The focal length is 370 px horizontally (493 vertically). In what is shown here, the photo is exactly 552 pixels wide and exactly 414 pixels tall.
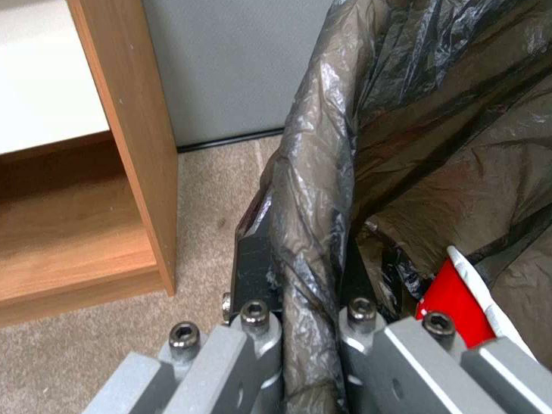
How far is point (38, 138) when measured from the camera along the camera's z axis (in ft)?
1.439

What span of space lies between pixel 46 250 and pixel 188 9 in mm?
415

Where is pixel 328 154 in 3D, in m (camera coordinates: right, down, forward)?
(0.015, -0.012, 0.109)

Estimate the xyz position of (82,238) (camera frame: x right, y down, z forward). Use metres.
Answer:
(-0.341, 0.041, 0.640)

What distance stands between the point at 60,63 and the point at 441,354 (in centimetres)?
44.3

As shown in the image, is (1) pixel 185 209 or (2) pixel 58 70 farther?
(1) pixel 185 209

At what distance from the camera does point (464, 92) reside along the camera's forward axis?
18.9 centimetres

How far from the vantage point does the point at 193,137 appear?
84.5cm

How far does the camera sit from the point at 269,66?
2.553 ft

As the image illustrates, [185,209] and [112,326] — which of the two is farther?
[185,209]

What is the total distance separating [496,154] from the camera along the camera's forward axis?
0.696 ft

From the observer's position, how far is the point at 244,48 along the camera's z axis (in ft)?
2.448

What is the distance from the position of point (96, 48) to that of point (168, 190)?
31.2 centimetres

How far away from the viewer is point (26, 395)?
555 mm

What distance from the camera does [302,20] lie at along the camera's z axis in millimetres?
734

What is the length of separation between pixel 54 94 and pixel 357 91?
0.416 meters

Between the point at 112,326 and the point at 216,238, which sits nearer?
the point at 112,326

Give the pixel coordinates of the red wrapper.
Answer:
(456, 299)
